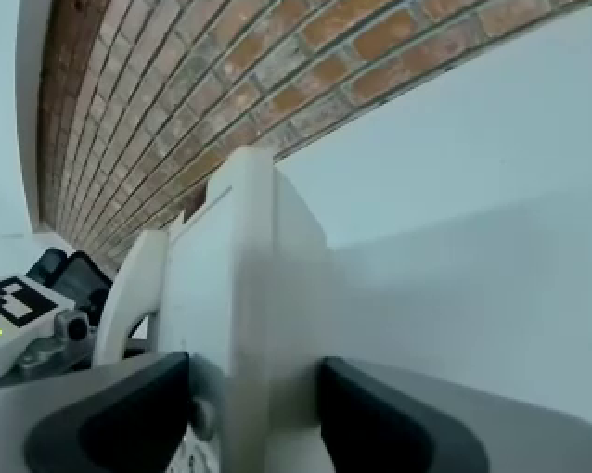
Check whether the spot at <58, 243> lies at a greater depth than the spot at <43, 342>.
yes
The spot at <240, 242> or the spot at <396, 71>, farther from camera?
Farther: the spot at <396, 71>
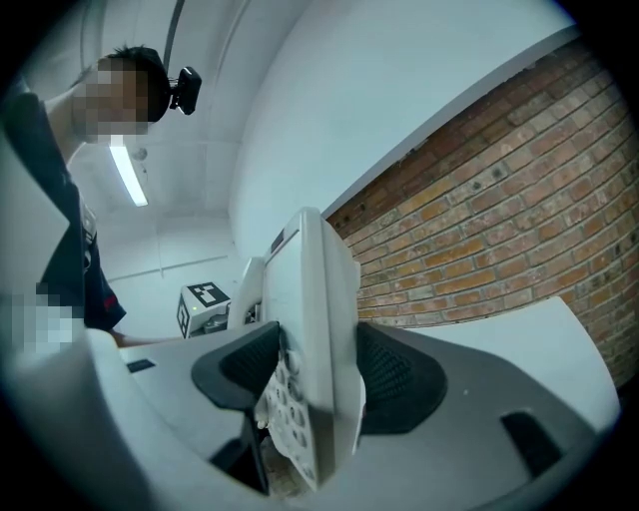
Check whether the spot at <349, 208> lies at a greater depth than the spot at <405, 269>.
yes
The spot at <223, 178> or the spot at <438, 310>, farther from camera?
Farther: the spot at <223, 178>
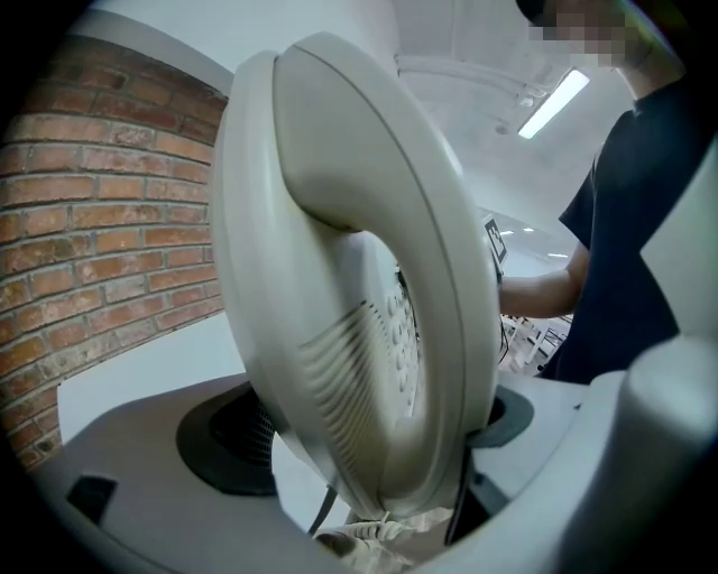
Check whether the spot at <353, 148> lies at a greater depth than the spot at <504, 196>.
no
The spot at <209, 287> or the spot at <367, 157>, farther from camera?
Farther: the spot at <209, 287>
